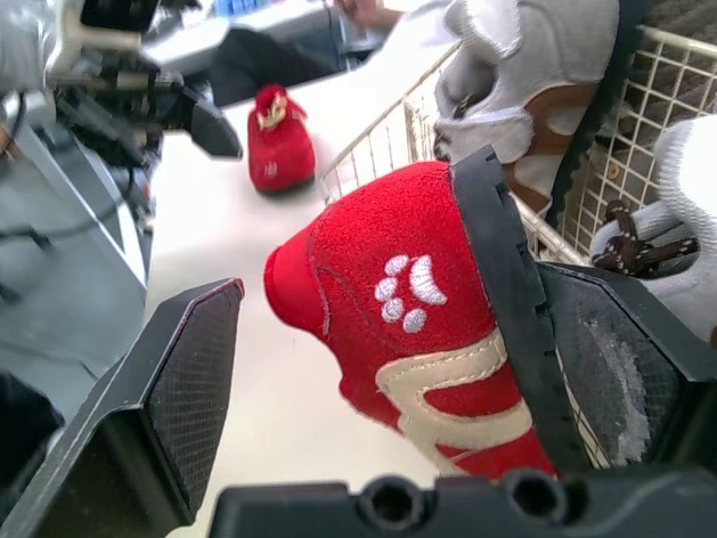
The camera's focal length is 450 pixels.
**Question:** What is the depth value of point (493, 422)?
**Answer:** 11.9 cm

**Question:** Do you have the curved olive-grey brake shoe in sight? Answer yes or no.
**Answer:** No

**Question:** Out of point (231, 283) and point (196, 300), which is closer in?
**Answer:** Point (196, 300)

**Question:** At which pixel can you see a red shoe, and how far away, in cm? It may not be in the frame, in which case answer 'NOT_FOUND'.
**Answer:** (415, 326), 11.8 cm

